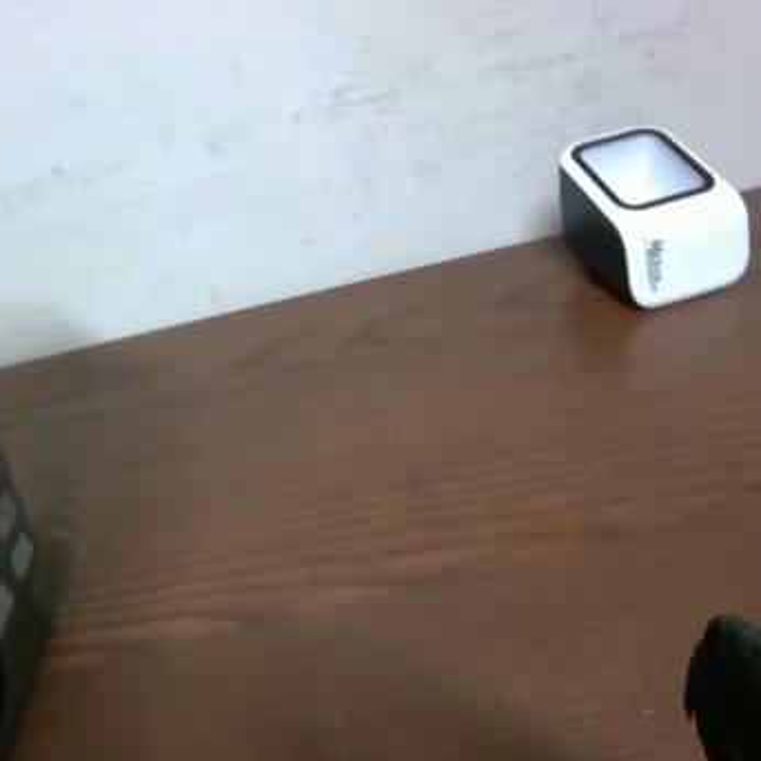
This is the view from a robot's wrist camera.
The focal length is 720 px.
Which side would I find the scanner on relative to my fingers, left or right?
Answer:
Right
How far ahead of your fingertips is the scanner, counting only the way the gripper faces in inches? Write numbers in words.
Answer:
Fifteen inches
